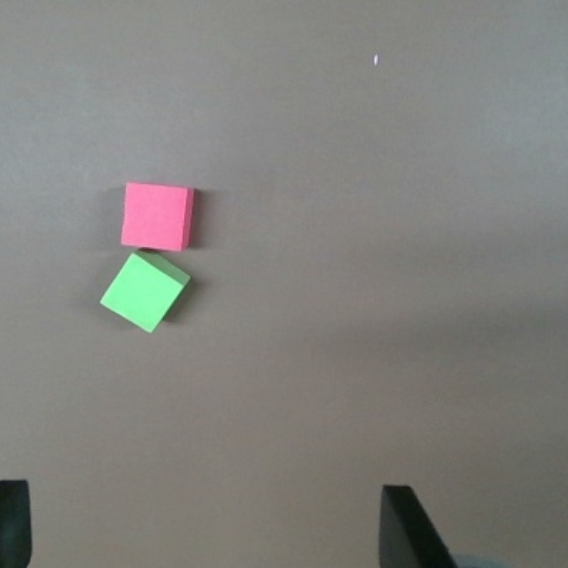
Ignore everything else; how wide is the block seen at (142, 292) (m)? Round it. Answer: approx. 0.06 m
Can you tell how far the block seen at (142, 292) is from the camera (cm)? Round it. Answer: approx. 58 cm
